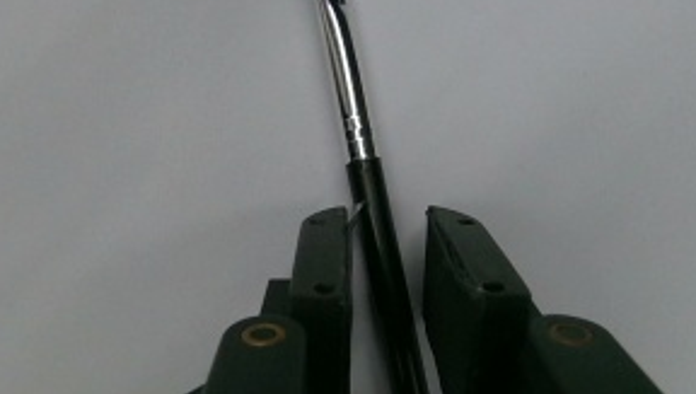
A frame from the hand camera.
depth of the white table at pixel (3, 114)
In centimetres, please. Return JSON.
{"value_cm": 11.4}
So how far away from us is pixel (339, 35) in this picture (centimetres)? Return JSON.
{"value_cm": 11.7}
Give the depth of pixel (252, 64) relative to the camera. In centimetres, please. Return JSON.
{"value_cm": 11.7}
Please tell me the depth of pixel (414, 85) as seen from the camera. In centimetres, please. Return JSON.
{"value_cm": 11.8}
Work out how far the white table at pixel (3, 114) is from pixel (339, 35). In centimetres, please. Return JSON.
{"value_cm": 7.6}
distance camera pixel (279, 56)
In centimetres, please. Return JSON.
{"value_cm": 11.8}
